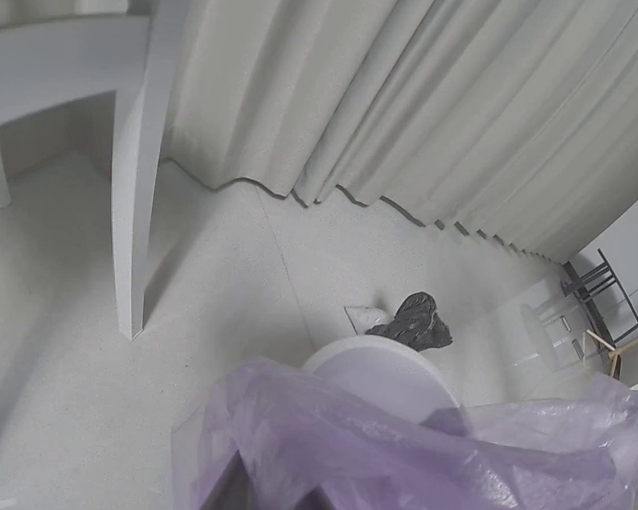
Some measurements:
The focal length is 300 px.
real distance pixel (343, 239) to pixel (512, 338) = 30 in
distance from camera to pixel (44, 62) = 3 in
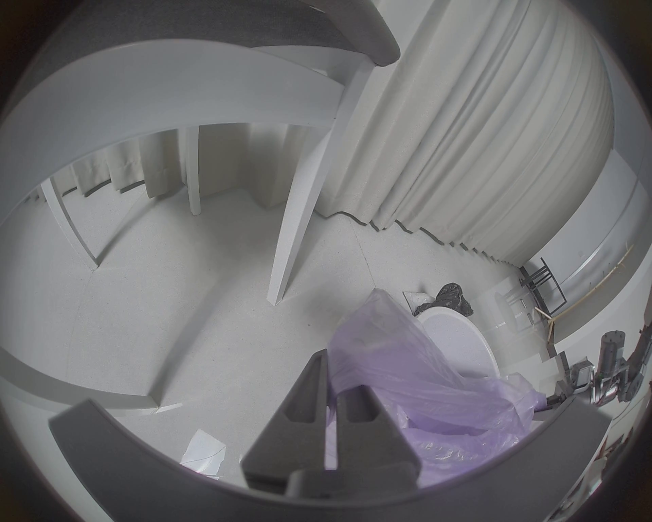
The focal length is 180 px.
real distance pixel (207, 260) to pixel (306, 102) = 17 in
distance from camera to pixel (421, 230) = 37 in
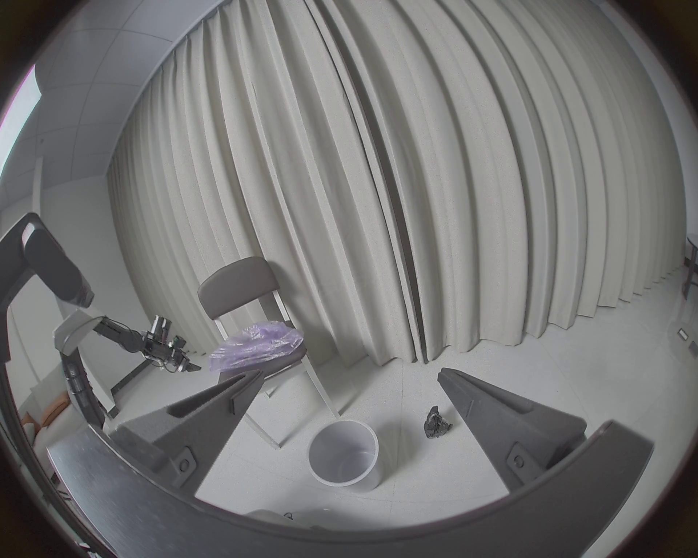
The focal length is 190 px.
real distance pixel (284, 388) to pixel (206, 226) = 46 in
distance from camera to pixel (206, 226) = 41 in
